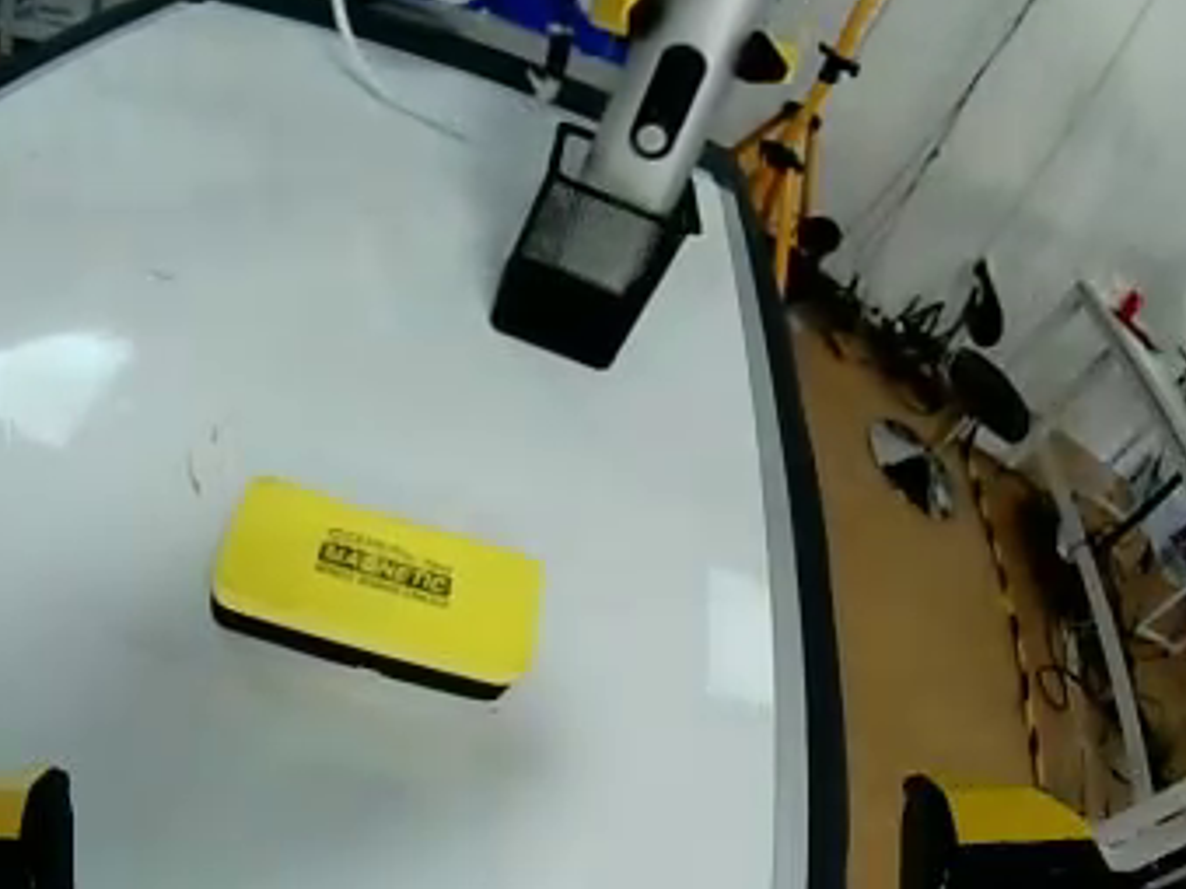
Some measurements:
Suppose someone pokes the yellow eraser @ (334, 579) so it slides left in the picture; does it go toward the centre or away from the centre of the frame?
Away from the centre.

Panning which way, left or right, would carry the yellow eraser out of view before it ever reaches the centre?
Right.

